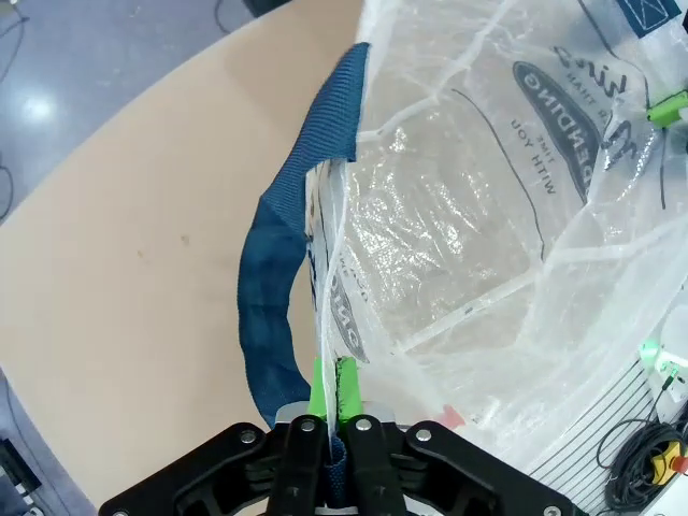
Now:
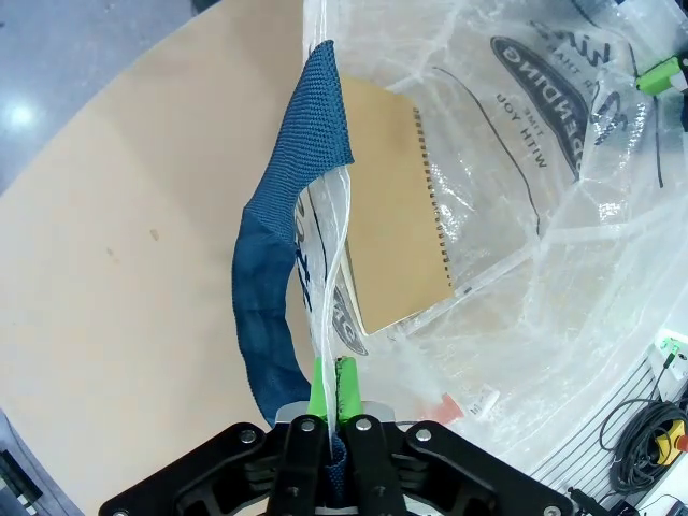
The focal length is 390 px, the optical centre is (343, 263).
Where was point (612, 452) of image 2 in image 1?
[608, 469]
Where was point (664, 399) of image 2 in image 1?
[662, 420]
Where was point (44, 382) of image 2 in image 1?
[65, 373]
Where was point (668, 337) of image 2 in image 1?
[667, 360]
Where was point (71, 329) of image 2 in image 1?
[96, 324]
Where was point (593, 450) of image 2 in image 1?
[591, 467]
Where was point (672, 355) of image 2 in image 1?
[671, 377]
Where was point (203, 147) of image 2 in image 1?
[234, 160]
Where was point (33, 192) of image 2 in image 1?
[65, 192]
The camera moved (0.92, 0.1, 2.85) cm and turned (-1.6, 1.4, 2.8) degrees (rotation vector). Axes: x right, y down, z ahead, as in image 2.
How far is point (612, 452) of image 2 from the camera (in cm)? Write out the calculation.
In image 1: (608, 469)
Lens distortion: too large to triangulate
Estimated depth ≈ 61.4 cm
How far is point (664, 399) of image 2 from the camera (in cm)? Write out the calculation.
In image 1: (662, 420)
Lens distortion: too large to triangulate
Estimated depth ≈ 60.7 cm
